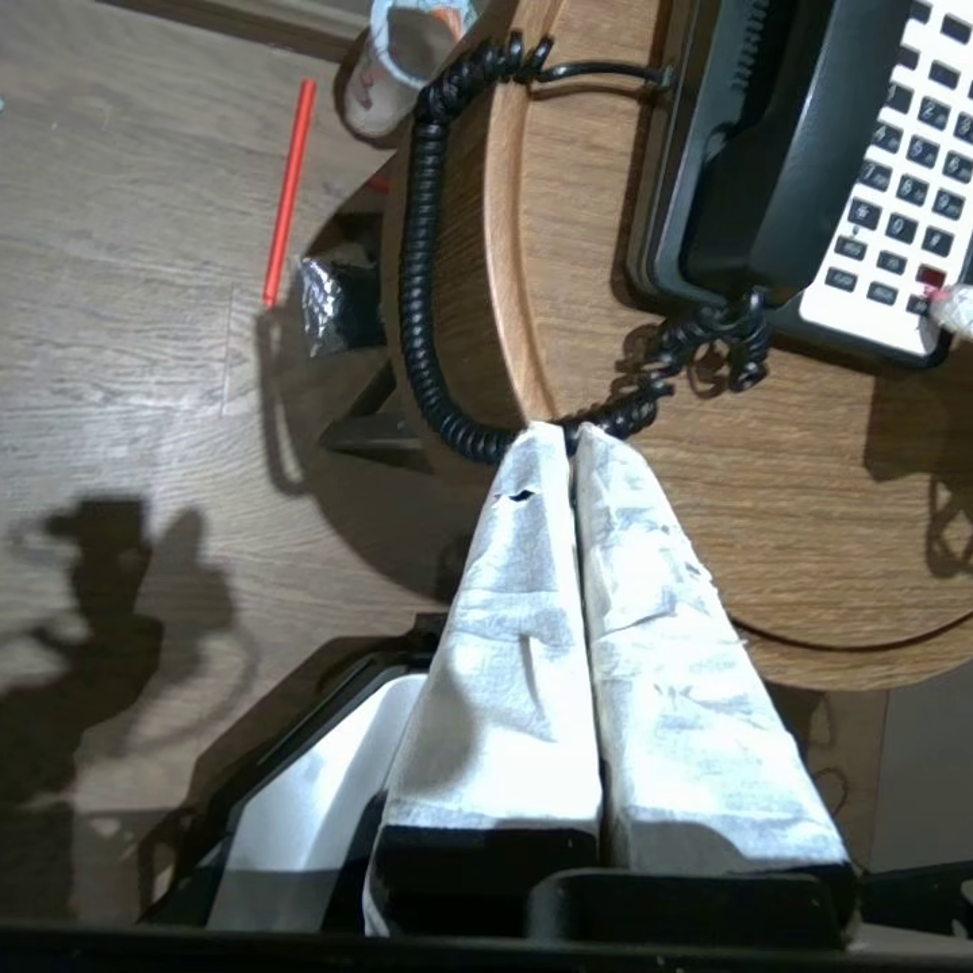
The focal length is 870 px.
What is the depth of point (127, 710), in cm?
84.4
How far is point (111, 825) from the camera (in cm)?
84.6
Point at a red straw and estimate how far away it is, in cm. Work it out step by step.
Pixel: (306, 92)
Endpoints: (267, 304), (310, 80)
Apparent size = sqrt((310 - 267)^2 + (304 - 80)^2) = 228 px
True size: about 23.8 cm
Depth = focal length * true size / apparent size = 870 * 23.8 / 228 = 90.8 cm
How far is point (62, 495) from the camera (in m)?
0.811
